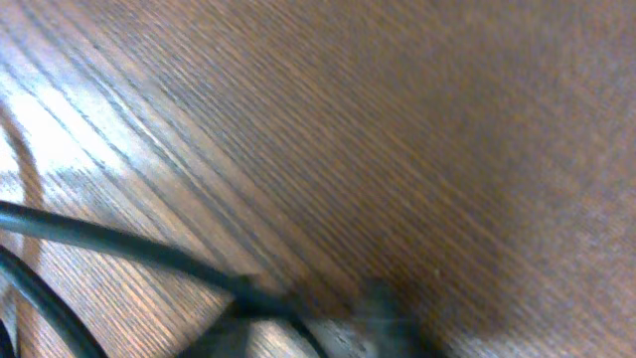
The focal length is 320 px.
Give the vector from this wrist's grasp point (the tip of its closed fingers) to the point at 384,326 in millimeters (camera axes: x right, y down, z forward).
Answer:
(16, 0, -21)

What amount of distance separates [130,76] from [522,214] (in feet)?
0.455

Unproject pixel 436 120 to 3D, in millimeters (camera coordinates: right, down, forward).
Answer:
(37, -17, 98)

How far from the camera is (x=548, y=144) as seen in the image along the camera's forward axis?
0.093 m

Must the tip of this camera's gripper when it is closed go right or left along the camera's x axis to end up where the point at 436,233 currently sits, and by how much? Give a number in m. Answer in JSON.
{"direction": "right", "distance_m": 0.037}

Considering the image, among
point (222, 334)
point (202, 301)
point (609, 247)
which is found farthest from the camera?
point (202, 301)

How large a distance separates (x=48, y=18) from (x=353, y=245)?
5.70 inches

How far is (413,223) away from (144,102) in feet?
0.335

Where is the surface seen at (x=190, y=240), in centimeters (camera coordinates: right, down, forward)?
(-4.3, 2.2, 11.1)

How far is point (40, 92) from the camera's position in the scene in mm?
124

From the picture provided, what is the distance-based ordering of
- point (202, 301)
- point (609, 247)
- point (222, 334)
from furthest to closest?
1. point (202, 301)
2. point (609, 247)
3. point (222, 334)

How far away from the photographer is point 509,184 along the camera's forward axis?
0.309ft

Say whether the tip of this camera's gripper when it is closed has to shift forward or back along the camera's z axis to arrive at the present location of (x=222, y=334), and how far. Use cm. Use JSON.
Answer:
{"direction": "back", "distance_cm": 3.3}

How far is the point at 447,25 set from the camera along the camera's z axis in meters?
0.099

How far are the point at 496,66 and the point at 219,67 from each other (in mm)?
89

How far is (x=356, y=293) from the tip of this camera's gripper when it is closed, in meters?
0.014

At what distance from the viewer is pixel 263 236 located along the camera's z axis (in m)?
0.107

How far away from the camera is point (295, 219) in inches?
4.13

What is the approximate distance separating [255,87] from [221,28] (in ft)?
0.082

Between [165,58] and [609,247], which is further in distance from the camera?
[165,58]

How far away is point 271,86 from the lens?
0.108 m

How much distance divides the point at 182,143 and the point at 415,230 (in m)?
0.083

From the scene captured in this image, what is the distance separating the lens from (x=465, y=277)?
9.5cm

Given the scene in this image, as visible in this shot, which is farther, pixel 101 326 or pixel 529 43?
pixel 101 326

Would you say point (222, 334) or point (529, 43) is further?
point (529, 43)

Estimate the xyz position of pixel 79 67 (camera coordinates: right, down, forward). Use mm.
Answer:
(-90, -42, 121)

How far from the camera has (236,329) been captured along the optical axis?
0.065 m
